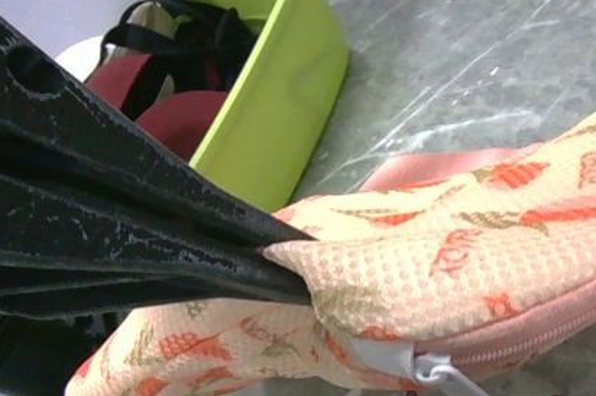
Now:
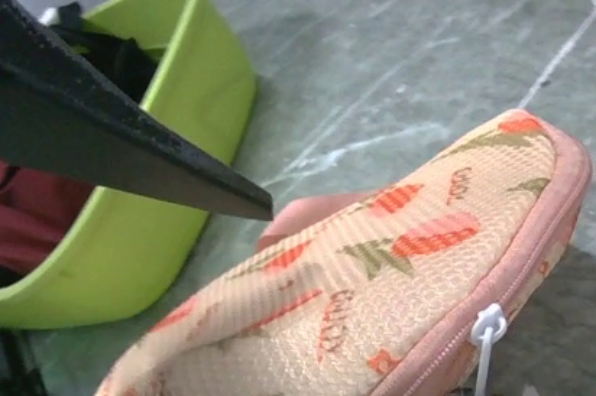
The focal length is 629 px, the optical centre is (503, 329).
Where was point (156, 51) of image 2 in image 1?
[256, 22]
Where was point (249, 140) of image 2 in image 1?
[338, 116]
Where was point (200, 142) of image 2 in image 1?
[293, 113]
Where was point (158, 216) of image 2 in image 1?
[247, 188]
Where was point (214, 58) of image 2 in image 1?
[310, 32]
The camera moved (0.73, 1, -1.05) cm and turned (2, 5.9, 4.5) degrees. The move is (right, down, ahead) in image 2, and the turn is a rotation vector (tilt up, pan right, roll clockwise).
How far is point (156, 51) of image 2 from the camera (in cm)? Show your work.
In image 1: (256, 22)
Lens distortion: small
Corrected for the turn = (256, 22) rotated by (-2, -5.9, -4.5) degrees = (159, 58)
Shift in y = 58 - 51 = 7 px, too small to triangulate
Depth by eye ≈ 51.9 cm
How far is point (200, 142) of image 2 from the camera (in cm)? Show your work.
In image 1: (293, 113)
Lens distortion: small
Corrected for the turn = (293, 113) rotated by (-2, -5.9, -4.5) degrees = (205, 149)
Shift in y = 149 - 142 = 7 px, too small to triangulate
Depth by eye ≈ 42.3 cm
